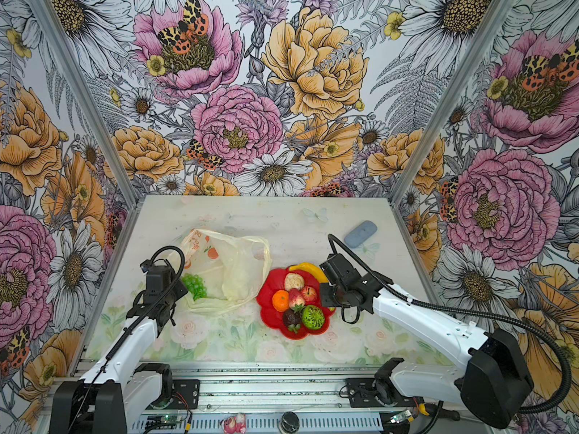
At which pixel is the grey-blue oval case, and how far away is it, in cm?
(362, 232), 108.8 cm
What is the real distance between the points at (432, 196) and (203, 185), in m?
0.919
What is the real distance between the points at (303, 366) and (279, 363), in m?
0.071
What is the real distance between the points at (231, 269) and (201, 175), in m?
0.484
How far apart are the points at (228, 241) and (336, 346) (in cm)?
46.3
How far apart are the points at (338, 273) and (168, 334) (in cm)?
56.4
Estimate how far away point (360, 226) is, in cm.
111.5
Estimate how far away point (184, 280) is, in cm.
92.1
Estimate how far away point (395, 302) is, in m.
0.537
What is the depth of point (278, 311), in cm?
89.5
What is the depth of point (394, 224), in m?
1.163
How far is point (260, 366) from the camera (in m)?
0.820
